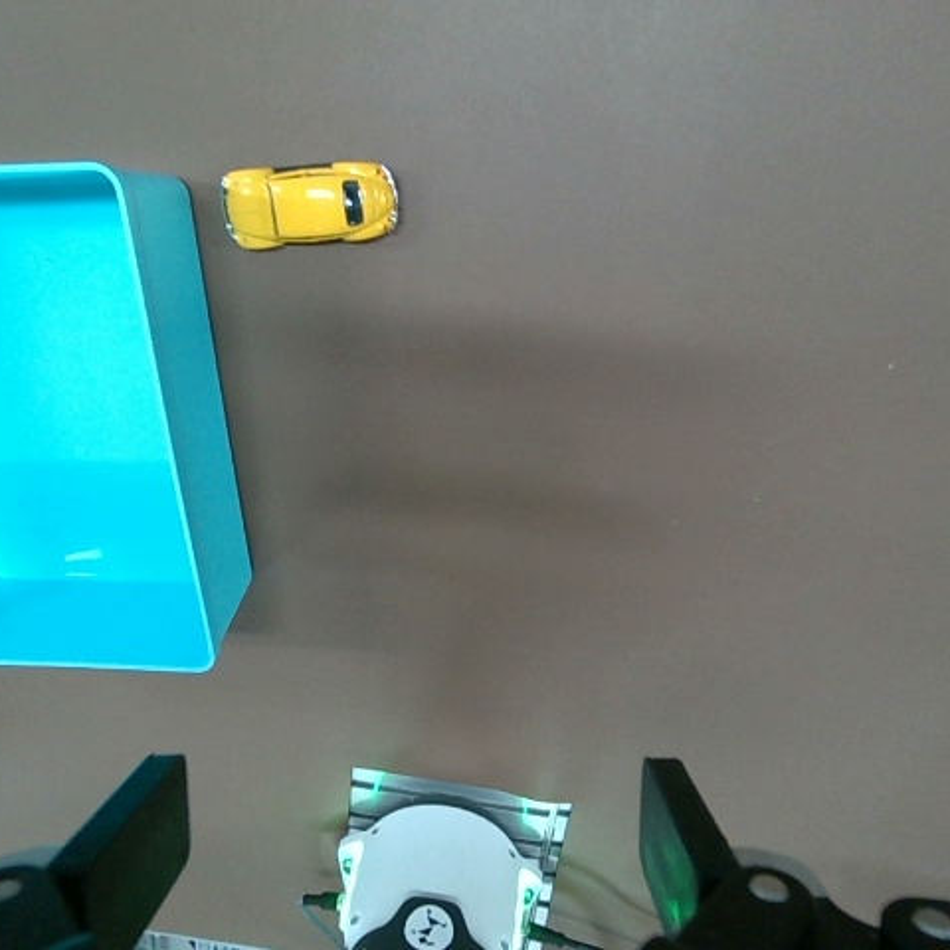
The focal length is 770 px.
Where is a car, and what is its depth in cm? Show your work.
Position in the image: (345, 198)
Opposite edges: (224, 211), (395, 199)
Size in the image = √((395 - 224)² + (211 - 199)²) = 171 px
Physical size ≈ 10.7 cm
Depth = focal length · physical size / size in the image = 770 · 10.7 / 171 = 48.2 cm
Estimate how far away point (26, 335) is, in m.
0.537
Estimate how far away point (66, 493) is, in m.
0.586
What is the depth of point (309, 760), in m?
0.674
